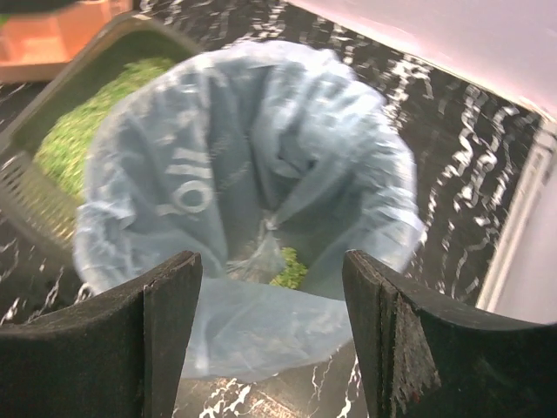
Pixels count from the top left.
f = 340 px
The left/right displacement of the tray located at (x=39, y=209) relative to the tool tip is 0.302 m left.
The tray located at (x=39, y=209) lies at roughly 0.444 m from the camera.
